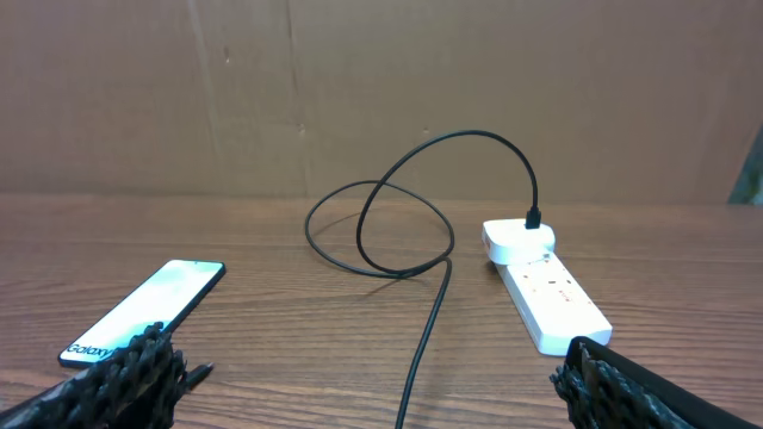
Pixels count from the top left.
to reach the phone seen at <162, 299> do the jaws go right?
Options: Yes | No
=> No
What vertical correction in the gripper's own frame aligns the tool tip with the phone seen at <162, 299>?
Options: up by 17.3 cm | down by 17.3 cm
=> down by 17.3 cm
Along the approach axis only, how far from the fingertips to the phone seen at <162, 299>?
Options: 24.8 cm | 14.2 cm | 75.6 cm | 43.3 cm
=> 24.8 cm
